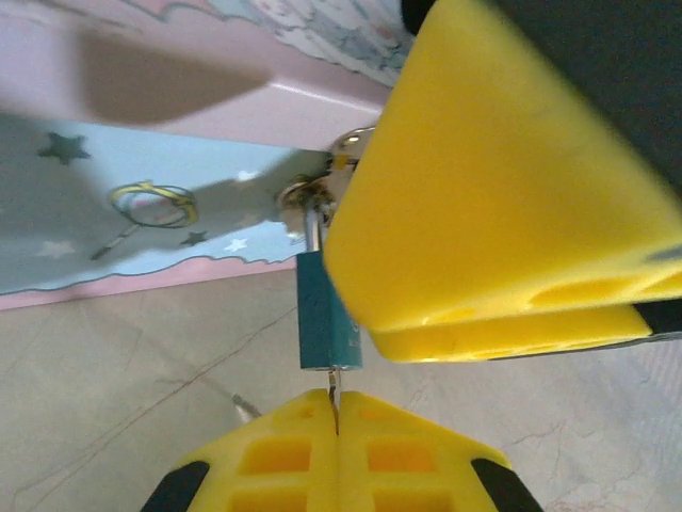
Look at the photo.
depth reading for the teal padlock (inches): 3.4
